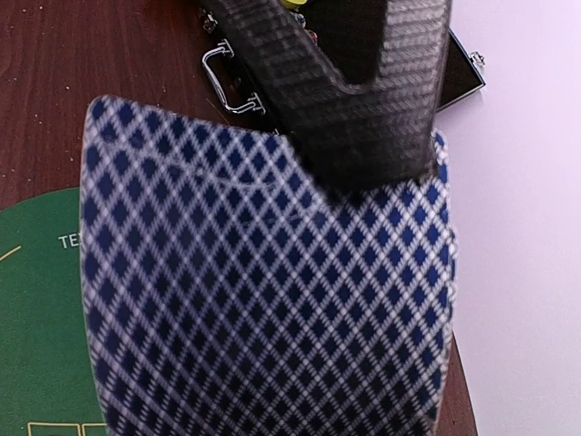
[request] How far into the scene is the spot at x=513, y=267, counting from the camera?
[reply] 0.474 m.
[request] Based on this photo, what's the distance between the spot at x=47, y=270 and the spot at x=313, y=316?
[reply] 0.268 m.
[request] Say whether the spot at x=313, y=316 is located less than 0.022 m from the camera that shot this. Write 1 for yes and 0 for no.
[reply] 0
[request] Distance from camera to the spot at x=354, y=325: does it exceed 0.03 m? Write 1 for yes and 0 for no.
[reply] 1
